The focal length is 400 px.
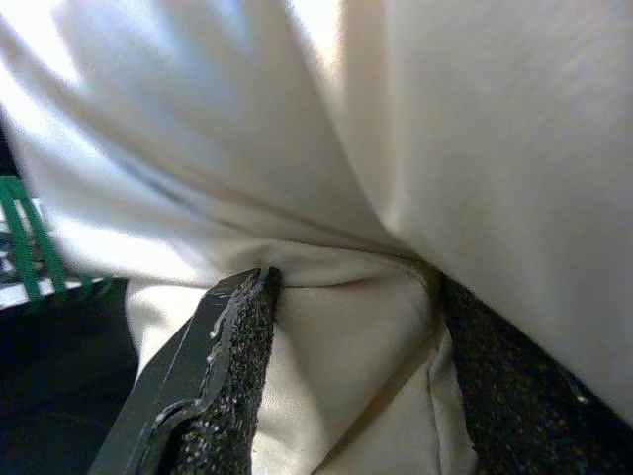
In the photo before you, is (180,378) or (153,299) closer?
(180,378)

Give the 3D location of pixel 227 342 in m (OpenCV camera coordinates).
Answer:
(-0.016, 0.018, 0.069)

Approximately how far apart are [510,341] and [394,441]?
3.9 centimetres

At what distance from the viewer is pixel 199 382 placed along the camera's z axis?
0.064 metres

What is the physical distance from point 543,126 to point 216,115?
0.056 meters

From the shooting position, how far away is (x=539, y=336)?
64 mm

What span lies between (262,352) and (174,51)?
6.1cm

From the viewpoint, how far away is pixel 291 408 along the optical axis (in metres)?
0.092

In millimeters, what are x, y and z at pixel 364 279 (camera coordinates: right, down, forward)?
(10, 10, 95)

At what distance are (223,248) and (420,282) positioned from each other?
0.047 metres

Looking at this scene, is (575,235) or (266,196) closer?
(575,235)

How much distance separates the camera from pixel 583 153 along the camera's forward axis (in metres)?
0.061

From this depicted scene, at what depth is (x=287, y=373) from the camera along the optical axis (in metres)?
0.094

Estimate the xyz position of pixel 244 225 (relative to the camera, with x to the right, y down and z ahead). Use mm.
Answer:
(-18, -3, 94)

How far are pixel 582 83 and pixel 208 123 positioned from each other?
0.209 feet

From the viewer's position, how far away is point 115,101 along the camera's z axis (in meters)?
0.082

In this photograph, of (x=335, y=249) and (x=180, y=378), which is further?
(x=335, y=249)

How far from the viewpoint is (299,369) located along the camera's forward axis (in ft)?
0.307

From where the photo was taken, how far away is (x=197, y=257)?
0.332 ft

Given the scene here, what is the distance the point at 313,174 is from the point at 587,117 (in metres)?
0.047

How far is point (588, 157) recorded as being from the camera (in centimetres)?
6.1
